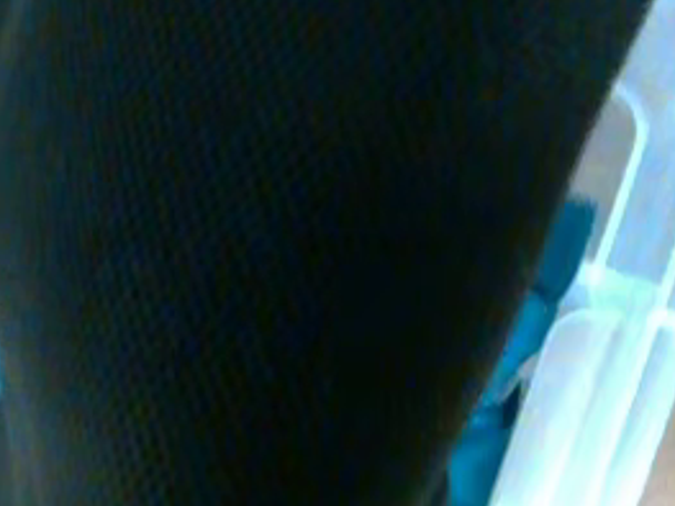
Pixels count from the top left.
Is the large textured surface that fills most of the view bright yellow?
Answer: No, the large textured surface is very dark, nearly black.
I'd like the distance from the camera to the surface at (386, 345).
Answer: 2.8 inches
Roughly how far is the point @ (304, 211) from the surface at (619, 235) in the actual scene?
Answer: 10.9 inches
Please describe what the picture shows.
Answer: A large, dark, finely textured surface blocks most of the view, while a blue object and a pale, translucent plastic item are partly visible along the right side.
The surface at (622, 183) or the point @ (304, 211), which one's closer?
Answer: the point @ (304, 211)
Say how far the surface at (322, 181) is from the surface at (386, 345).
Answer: 0.6 inches
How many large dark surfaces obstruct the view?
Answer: One large dark surface obstructs the view.
